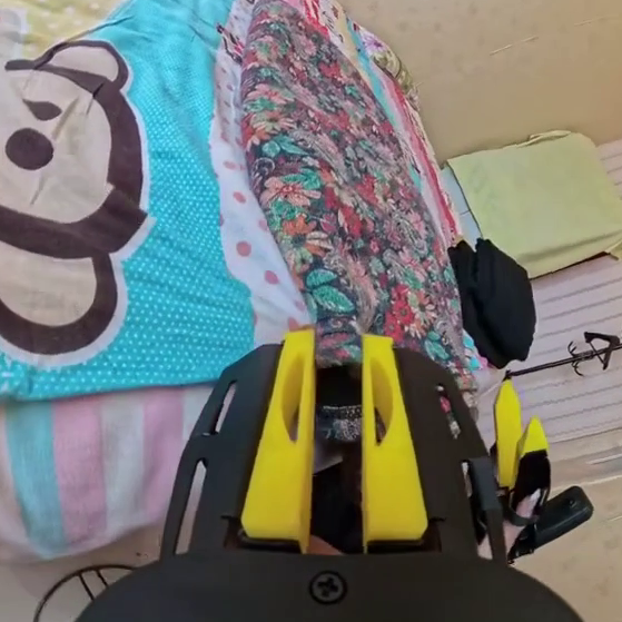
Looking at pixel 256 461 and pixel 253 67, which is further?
pixel 253 67

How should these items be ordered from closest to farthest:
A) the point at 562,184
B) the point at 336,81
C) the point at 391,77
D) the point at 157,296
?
the point at 157,296, the point at 336,81, the point at 391,77, the point at 562,184

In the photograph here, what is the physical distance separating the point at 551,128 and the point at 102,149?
2921 millimetres

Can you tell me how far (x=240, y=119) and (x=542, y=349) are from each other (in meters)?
2.806

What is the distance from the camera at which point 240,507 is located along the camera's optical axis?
0.203 ft

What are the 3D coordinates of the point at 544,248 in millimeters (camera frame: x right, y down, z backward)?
(1677, -501, -1864)

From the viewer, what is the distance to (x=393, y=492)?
0.207 feet

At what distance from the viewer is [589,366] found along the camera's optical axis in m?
1.844

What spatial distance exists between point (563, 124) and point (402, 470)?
2967 mm

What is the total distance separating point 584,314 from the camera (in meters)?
1.955

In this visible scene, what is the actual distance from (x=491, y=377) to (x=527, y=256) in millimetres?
1614

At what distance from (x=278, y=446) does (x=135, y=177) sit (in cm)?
16.1

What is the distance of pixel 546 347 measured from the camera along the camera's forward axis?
2.135 metres

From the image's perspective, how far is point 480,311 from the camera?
0.749 m

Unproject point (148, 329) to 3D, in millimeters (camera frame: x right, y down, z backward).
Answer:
(-77, 7, -138)

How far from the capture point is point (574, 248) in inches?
71.40

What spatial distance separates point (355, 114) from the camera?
412mm

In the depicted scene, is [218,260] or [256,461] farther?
[218,260]

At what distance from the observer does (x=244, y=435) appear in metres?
0.079

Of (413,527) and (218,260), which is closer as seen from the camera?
(413,527)

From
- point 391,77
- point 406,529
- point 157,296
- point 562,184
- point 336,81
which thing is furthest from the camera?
point 562,184

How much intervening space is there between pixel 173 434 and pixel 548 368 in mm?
2849

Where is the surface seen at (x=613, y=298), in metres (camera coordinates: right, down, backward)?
(2.475, -0.179, -1.816)
